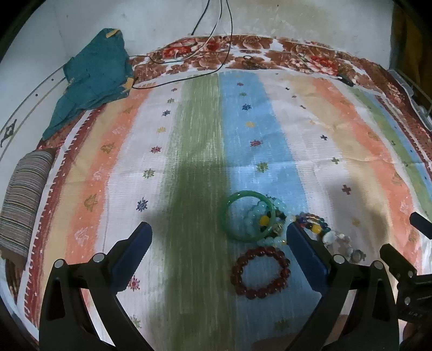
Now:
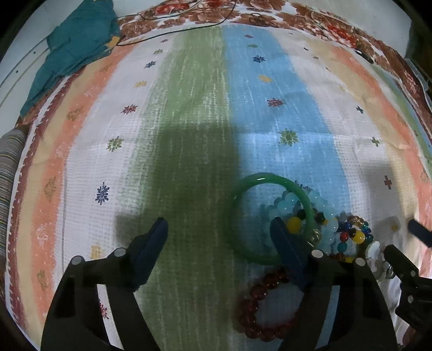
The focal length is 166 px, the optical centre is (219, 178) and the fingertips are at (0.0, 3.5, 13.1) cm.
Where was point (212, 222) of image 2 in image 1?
[214, 219]
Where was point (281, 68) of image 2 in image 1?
[263, 113]
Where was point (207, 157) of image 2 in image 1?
[210, 182]
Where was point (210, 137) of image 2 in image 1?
[212, 170]
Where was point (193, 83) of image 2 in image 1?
[199, 131]
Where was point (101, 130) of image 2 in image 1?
[136, 163]
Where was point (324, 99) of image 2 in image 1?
[293, 135]
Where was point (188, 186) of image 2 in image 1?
[199, 199]
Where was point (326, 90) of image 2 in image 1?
[296, 127]
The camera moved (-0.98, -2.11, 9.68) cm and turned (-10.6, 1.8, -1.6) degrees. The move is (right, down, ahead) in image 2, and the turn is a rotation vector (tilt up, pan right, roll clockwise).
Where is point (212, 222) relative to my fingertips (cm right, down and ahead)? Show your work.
Match in image 1: (214, 219)
Lens distortion: small
Without the rotation = (214, 219) rotated by (10.6, -1.8, 1.6) degrees = (208, 187)
Parallax in y = 187 − 222 = -35 px
Pixels from centre = 187 − 178 = 9 px
Depth = (focal length × move down − pixels from centre × move ahead) / parallax = (166 × (-2.11) − 9 × 9.68) / (-35) = (-350.26 − 87.12) / (-35) = -437.38 / (-35) = 12.5 cm
Right of the camera = (x − centre x) × depth / focal length = (212 − 219) × 12.5 / 166 = -0.5 cm
Down from the camera = (y − centre y) × depth / focal length = (222 − 178) × 12.5 / 166 = 3.3 cm
Offset = (right, down, depth) − fingertips = (-0.5, 3.3, 12.5) − (0.0, 3.5, 13.1) = (-0.5, -0.2, -0.6) cm
If I closed now, would that point be between the fingertips? yes
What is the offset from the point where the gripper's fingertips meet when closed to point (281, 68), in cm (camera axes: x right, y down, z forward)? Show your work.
Match in image 1: (263, 113)
Lens distortion: too large to triangulate
Estimated depth ≈ 21.1 cm
Right of the camera ≈ 10.0 cm
Down from the camera ≈ -17.7 cm
Offset = (right, down, depth) − fingertips = (10.0, -17.7, 21.1) − (0.0, 3.5, 13.1) = (10.0, -21.2, 8.0) cm
If I closed now, would that point be between the fingertips? no
